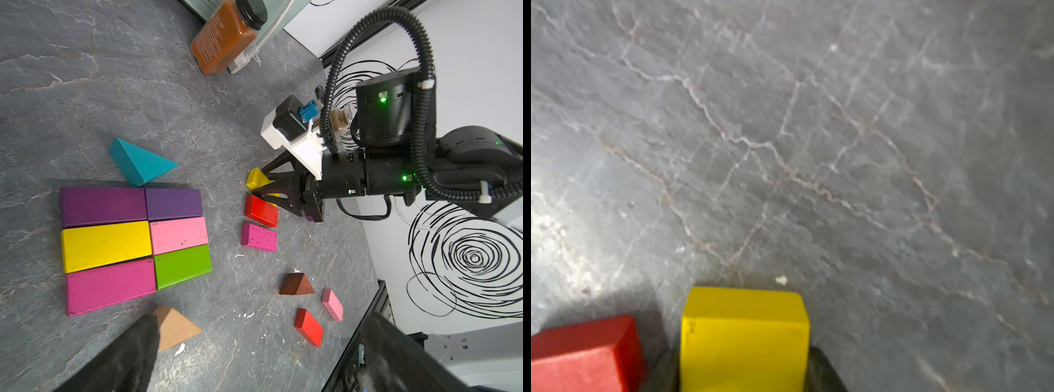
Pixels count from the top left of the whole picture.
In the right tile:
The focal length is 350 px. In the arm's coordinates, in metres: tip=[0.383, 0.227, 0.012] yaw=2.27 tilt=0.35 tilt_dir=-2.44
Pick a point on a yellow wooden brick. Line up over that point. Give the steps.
Yellow wooden brick: at (743, 390)
Spot straight below the gripper: (742, 366)
Offset right in the image: about 0.000 m
Offset up in the image: about 0.003 m
Image right, in the arm's axes = (cos(yaw), sin(yaw)) = (cos(2.27), sin(2.27)) = (-0.644, 0.765)
Image up, in the arm's axes = (-sin(yaw), cos(yaw)) = (-0.765, -0.644)
Move = offset right * image right + offset up * image up = 0.000 * (-0.644, 0.765) + 0.003 * (-0.765, -0.644) = (-0.002, -0.002) m
Target = tip + move = (0.383, 0.227) + (-0.002, -0.002) = (0.381, 0.225) m
Distance to move = sqrt((-0.002)^2 + (-0.002)^2) = 0.003 m
Lined up to begin with (within 0.02 m)? 0.003 < 0.02, so yes
